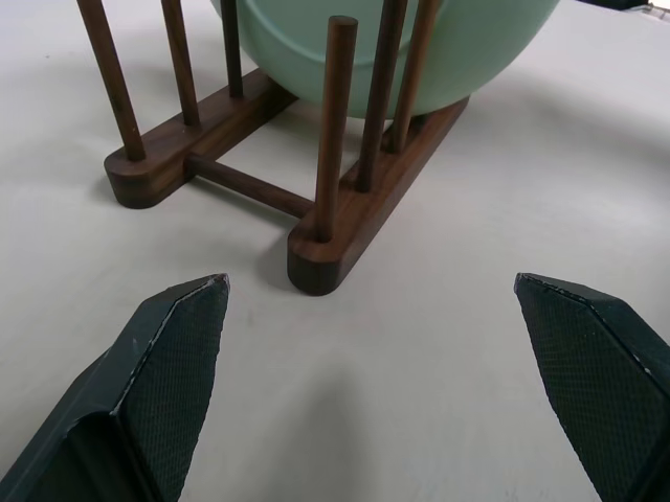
The spot at pixel 430,321 or the spot at pixel 604,256: which one is farther away from the camera? -> The spot at pixel 604,256
Can you tell me whether the spot at pixel 576,289 or the spot at pixel 597,209 is closer to the camera? -> The spot at pixel 576,289
From where this photo was taken, how far away is the spot at pixel 451,130? Round it. -> 0.26 metres
Depth estimate for the spot at pixel 335,355, please. Round it. -> 0.14 metres
What depth does the camera see the spot at pixel 315,278 at? Round it. -> 0.15 metres
